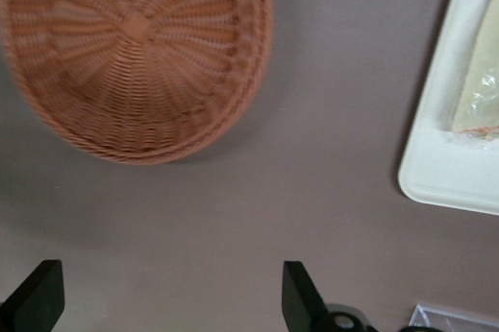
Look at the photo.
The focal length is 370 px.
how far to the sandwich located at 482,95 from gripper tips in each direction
right 307 millimeters, then up 68 millimeters, then forward 240 millimeters
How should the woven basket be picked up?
Grip it gently by the rim so the weave isn't crushed.
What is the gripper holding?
Nothing
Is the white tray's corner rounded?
Yes, it is
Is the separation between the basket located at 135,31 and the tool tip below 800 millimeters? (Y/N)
Y
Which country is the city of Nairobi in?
Kenya
